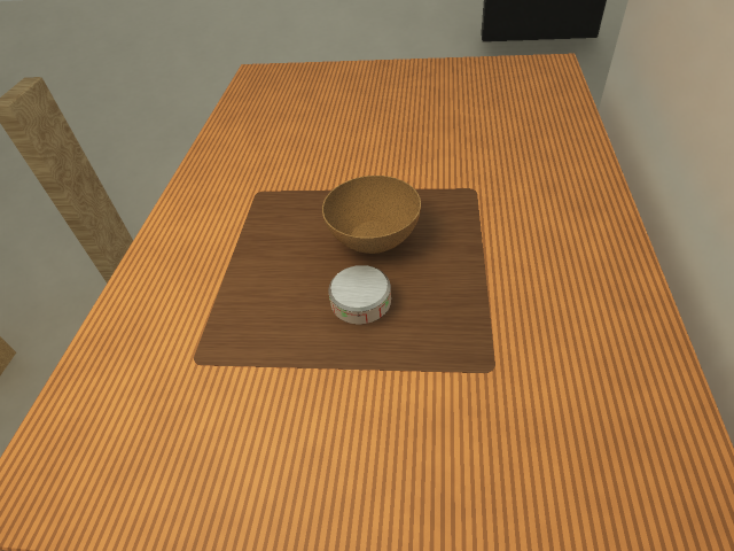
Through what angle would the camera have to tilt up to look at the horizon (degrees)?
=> about 46 deg
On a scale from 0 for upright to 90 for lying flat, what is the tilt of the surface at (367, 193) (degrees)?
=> about 25 deg
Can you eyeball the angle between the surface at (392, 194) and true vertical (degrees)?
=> about 24 deg
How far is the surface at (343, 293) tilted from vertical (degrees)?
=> about 90 deg
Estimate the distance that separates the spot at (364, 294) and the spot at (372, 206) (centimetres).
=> about 20.3 cm
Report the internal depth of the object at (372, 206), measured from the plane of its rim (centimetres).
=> about 6.3 cm
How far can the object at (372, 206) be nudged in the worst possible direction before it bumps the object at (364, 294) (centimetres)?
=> about 2.5 cm
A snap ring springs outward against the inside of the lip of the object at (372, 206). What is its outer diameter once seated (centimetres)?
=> about 14.4 cm
